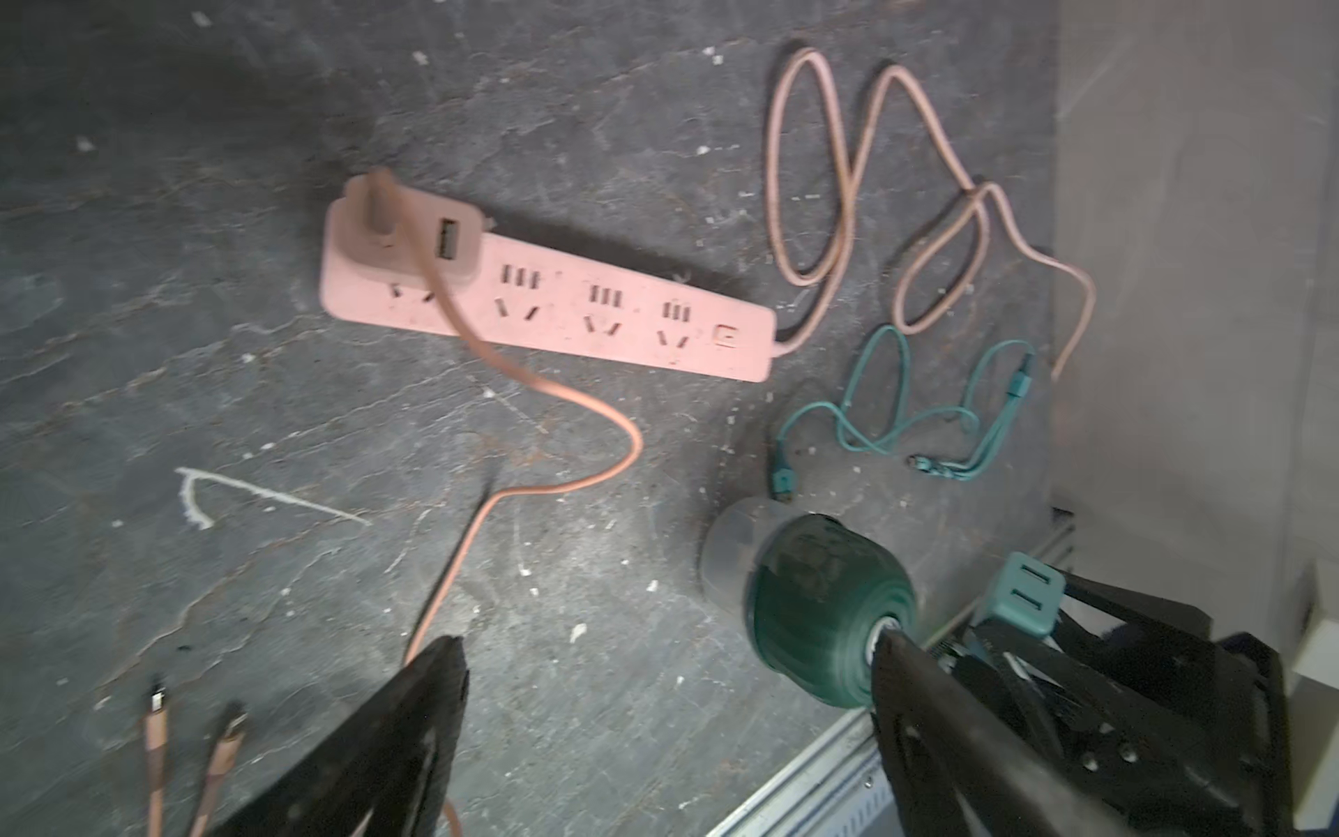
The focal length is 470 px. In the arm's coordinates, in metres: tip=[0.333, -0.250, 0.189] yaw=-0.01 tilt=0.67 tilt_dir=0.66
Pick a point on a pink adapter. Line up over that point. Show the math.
Pink adapter: pixel (405, 231)
Spot straight below the gripper: (492, 483)
Error right in the image ≈ -0.038 m
Error up in the image ≈ 0.097 m
Image right, in the arm's axes = (cos(yaw), sin(yaw)) = (cos(-0.01), sin(-0.01)) = (1.000, -0.010)
Image up, in the arm's axes = (-sin(yaw), cos(yaw)) = (0.010, 1.000)
Move = error right × image right + error up × image up = -0.038 × (1.000, -0.010) + 0.097 × (0.010, 1.000) = (-0.037, 0.097) m
New position = tip + move = (0.333, -0.250) + (-0.037, 0.097) = (0.296, -0.153) m
Length of the move = √((-0.037)² + 0.097²) = 0.104 m
Lined up to begin with (within 0.02 m)? 0.104 ≥ 0.02, so no
